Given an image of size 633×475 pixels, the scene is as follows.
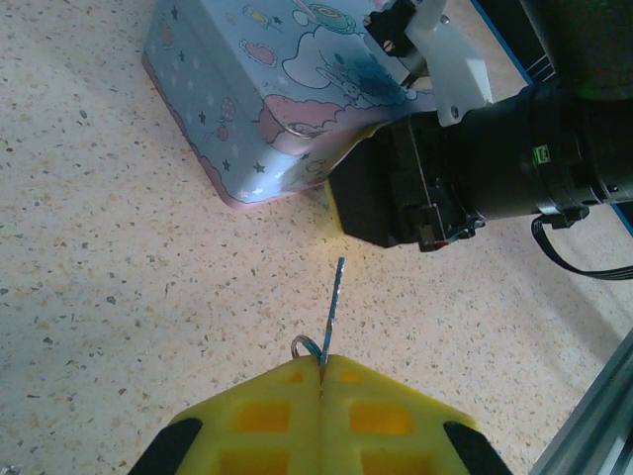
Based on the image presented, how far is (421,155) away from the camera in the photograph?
173 millimetres

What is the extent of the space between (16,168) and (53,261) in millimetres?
49

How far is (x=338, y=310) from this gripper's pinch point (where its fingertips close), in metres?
0.145

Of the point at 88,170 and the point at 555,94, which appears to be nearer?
the point at 555,94

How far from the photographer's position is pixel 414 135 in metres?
0.171

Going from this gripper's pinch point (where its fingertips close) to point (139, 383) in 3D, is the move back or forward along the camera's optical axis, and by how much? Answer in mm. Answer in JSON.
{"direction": "forward", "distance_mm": 71}

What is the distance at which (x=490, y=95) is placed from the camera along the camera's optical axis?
0.191 meters

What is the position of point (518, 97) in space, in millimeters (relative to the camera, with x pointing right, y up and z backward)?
(88, 61, -166)

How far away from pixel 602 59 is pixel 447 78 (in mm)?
75

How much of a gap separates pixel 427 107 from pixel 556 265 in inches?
11.33

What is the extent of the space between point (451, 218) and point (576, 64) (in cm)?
8.2

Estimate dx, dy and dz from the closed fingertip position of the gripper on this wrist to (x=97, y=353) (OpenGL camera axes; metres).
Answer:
(-0.093, -0.015, -0.068)

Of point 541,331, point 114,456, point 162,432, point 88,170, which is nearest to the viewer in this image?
point 162,432

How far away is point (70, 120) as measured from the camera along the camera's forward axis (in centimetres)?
20.1

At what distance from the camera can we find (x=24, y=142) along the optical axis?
0.602 feet

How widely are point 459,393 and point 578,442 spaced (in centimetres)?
13.2

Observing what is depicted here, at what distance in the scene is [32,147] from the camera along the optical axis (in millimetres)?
184

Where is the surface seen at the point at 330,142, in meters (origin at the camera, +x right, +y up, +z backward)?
(0.007, 0.048, -0.196)

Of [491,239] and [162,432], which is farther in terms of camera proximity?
[491,239]

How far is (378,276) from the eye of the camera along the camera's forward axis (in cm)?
26.8

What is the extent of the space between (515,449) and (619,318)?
28.8 cm

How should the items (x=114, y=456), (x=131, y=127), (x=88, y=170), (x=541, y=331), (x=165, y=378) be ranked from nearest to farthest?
(x=114, y=456), (x=165, y=378), (x=88, y=170), (x=131, y=127), (x=541, y=331)

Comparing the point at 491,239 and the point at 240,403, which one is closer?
the point at 240,403

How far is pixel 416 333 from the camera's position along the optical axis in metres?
0.263

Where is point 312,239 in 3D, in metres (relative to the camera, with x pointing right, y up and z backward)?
(-0.003, -0.002, -0.251)

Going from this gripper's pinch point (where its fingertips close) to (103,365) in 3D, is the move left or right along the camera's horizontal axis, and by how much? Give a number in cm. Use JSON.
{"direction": "left", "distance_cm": 9.1}

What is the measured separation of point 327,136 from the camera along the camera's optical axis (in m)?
0.187
